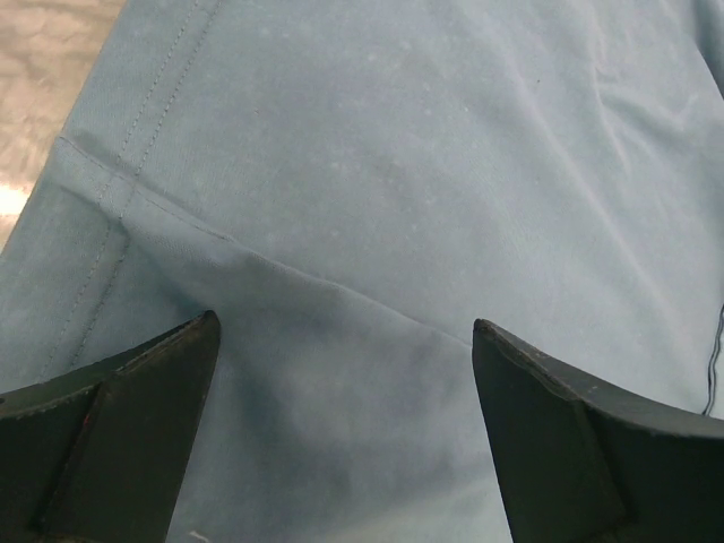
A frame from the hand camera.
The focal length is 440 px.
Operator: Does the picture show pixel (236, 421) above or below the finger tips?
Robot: below
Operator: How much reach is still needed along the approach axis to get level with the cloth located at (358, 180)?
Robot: about 6.2 cm
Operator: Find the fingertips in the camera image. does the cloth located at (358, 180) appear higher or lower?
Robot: higher
